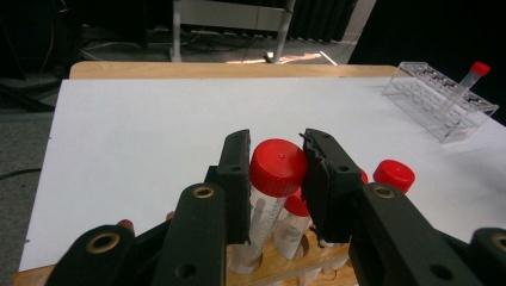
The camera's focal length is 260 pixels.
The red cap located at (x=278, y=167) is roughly 1.9 cm across.
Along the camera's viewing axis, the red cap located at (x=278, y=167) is 8.8 cm out.
